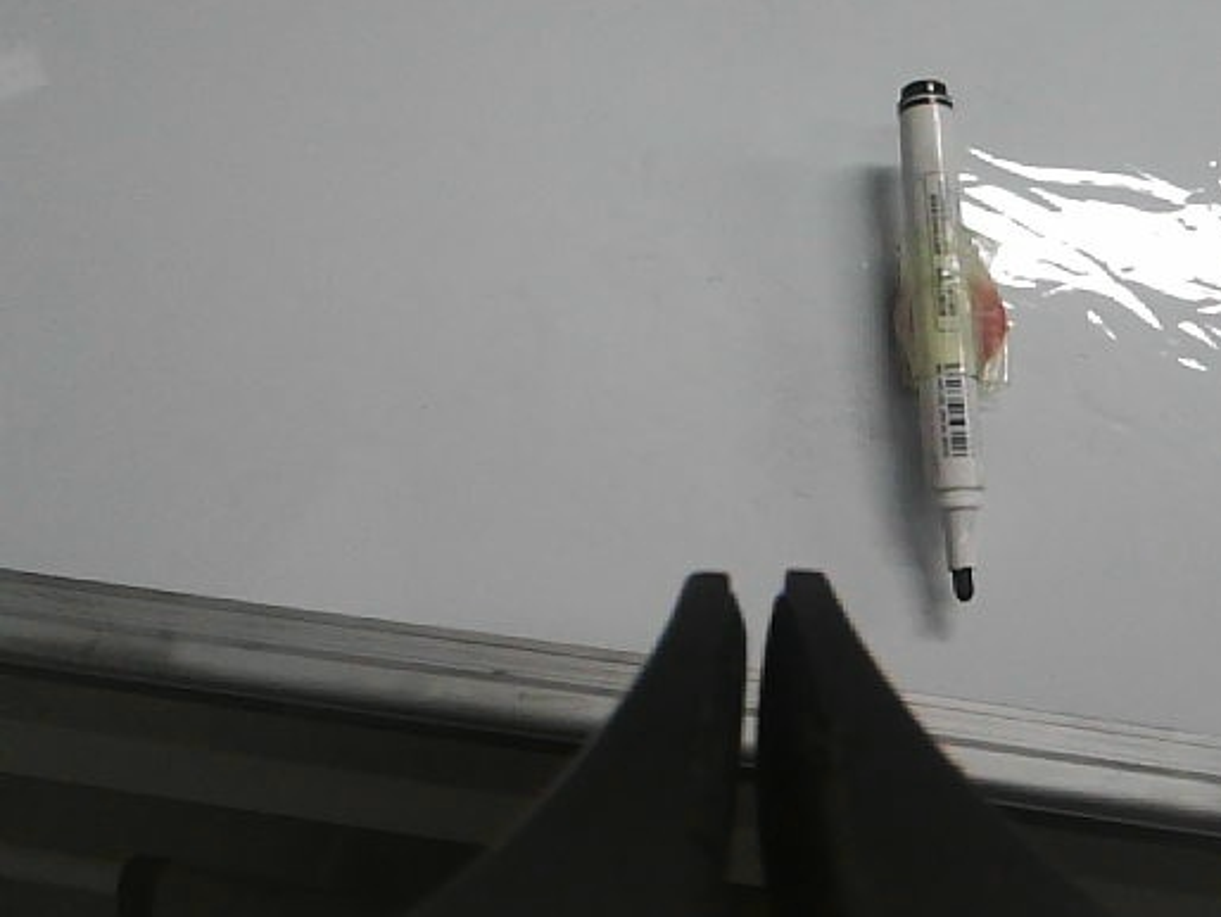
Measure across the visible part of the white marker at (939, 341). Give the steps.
True size ≈ 13.5 cm
Endpoints: (914, 84), (965, 599)
Apparent size = sqrt((965 - 914)^2 + (599 - 84)^2) = 518 px
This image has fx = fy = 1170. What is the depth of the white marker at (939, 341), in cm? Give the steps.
Depth = focal length * true size / apparent size = 1170 * 13.5 / 518 = 30.5 cm
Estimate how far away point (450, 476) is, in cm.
30.3
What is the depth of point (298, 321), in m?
0.317
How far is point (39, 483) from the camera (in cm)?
29.9
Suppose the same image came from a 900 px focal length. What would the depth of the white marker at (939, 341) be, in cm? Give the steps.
Depth = focal length * true size / apparent size = 900 * 13.5 / 518 = 23.5 cm
